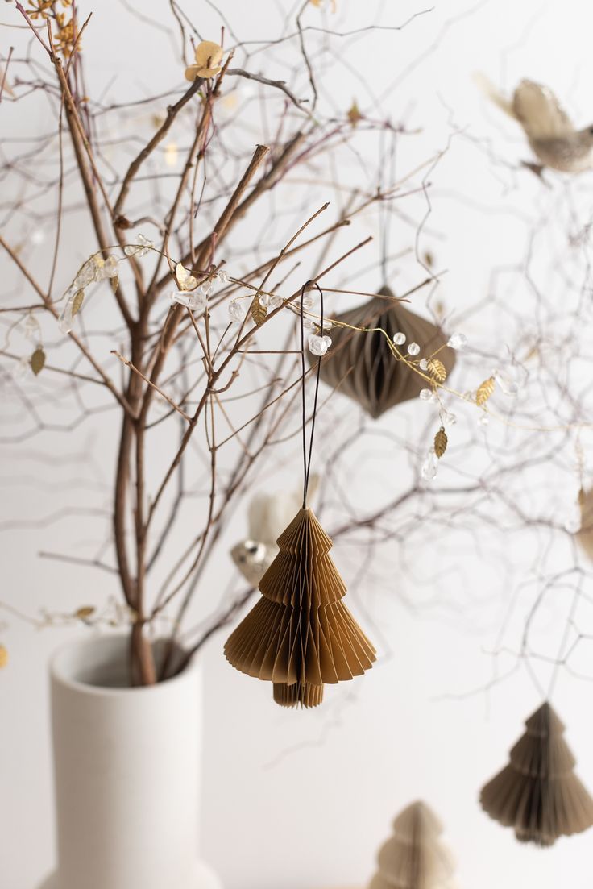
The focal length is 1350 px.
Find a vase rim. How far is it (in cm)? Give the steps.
Position in the image: (101, 658)
Opposite edges: (50, 662), (192, 675)
Size in pixels = √((192 - 50)² + (675 - 662)²) = 143 px
True size ≈ 6.0 cm
Depth = focal length × true size / size in pixels = 1350 × 6.0 / 143 = 56.6 cm
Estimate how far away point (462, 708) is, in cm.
66.5
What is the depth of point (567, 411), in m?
0.626
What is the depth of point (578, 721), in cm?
66.7
